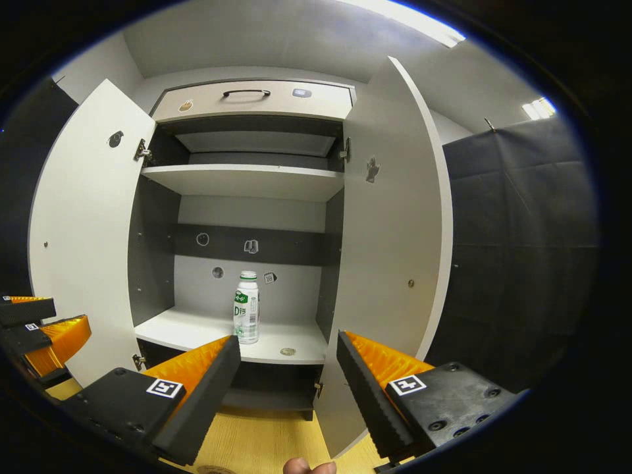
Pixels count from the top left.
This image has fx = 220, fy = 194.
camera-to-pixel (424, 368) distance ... 8 centimeters.
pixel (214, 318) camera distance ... 58 centimeters.
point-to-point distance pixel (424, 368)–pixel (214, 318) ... 66 centimeters.
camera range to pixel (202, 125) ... 42 centimeters.
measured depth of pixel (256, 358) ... 38 centimeters.
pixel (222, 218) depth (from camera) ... 67 centimeters.
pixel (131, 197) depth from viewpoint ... 33 centimeters.
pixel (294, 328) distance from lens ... 60 centimeters.
